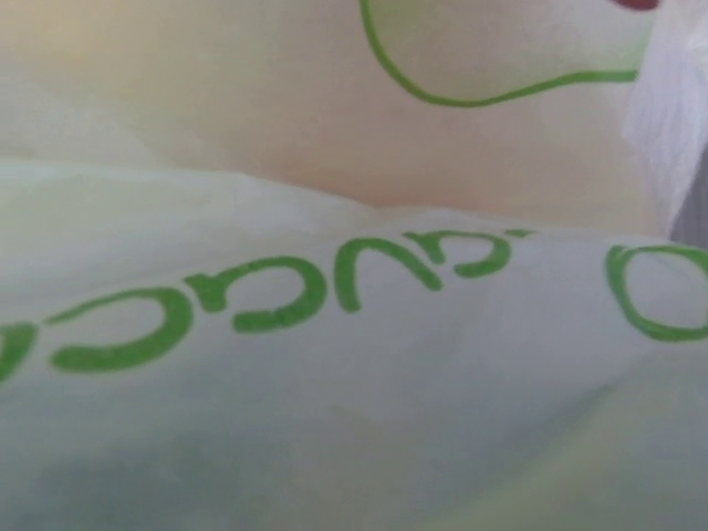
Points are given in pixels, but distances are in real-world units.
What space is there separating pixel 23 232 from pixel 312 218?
0.102 meters

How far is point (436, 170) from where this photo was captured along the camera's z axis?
0.612 feet

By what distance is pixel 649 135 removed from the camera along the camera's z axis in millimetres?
219

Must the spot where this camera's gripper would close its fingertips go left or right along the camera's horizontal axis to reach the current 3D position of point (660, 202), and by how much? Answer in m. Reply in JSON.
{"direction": "right", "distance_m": 0.177}

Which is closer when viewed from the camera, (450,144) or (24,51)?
(24,51)

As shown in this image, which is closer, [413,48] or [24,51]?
[24,51]

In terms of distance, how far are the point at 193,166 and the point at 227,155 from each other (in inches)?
0.53

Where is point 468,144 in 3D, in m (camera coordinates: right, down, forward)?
(0.048, -0.052, 0.186)

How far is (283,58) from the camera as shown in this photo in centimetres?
14.8

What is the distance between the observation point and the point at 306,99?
0.156 meters

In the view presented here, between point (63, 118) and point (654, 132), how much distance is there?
0.261m

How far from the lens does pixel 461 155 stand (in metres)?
0.187

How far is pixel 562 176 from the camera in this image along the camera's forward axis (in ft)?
0.694

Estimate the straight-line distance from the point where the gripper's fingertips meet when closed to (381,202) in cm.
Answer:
6.0

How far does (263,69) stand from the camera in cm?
14.8

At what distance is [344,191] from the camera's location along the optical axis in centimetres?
17.9

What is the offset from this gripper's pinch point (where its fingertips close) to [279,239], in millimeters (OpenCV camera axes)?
(-28, -28, 24)

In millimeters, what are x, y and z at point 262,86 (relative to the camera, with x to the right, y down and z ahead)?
(-32, -62, 150)

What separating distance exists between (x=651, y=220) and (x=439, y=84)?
0.166 meters

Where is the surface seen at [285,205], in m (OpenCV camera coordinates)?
(-0.028, -0.024, 0.171)

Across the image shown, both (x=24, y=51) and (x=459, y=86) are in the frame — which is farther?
(x=459, y=86)

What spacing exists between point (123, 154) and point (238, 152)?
39 millimetres

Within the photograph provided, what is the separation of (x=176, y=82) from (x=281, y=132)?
0.125ft

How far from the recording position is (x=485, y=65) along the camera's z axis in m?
0.172
